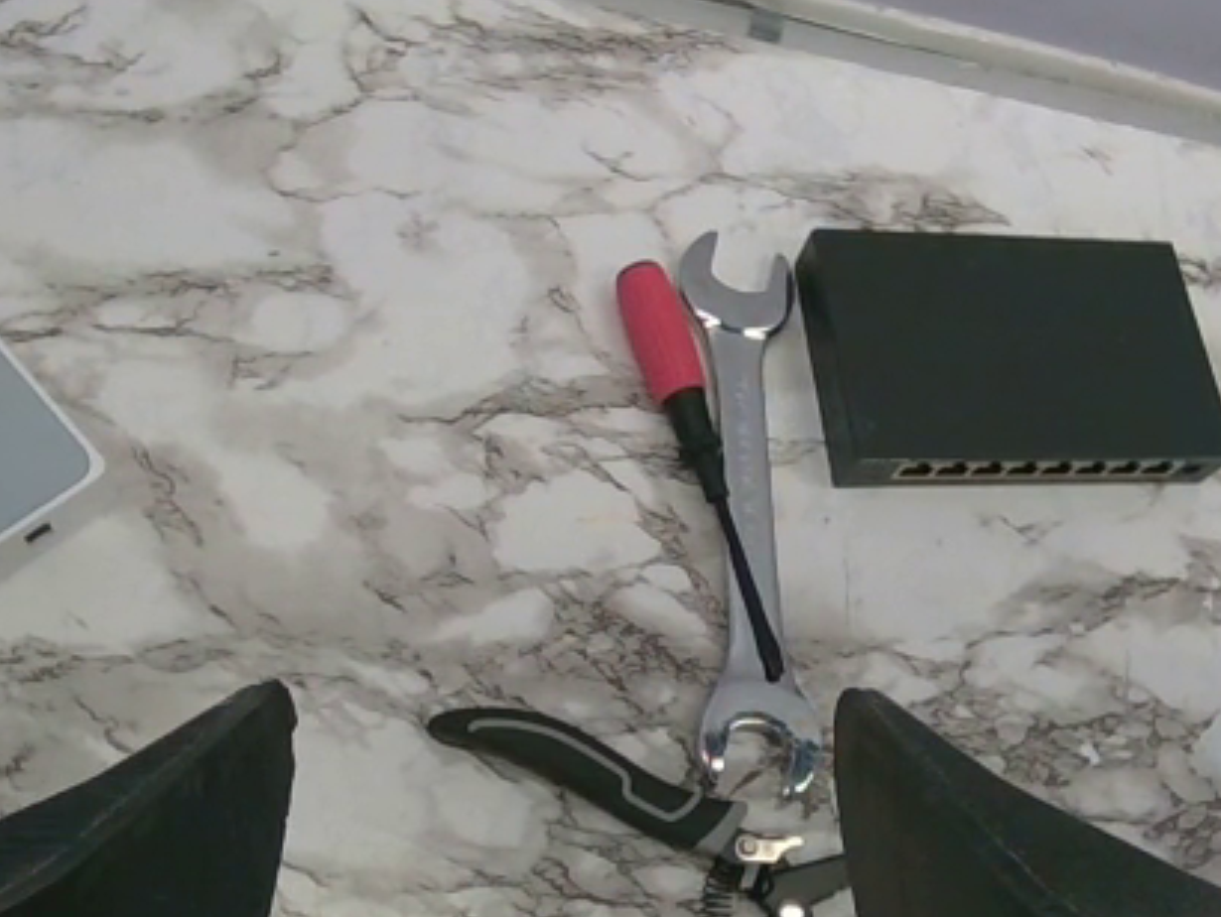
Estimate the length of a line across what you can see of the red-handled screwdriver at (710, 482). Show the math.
Real span ≈ 16.6 cm
Edge pixels: (637, 262), (776, 680)
Span in pixels = sqrt((776 - 637)^2 + (680 - 262)^2) = 441 px
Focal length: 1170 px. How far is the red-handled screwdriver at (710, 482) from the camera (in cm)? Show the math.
Distance from the camera = focal length * real span / span in pixels = 1170 * 16.6 / 441 = 44.0 cm
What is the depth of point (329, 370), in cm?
41.7
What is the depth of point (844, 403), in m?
0.42
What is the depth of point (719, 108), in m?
0.50
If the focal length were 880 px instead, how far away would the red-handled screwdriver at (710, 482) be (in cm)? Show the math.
Distance from the camera = focal length * real span / span in pixels = 880 * 16.6 / 441 = 33.1 cm
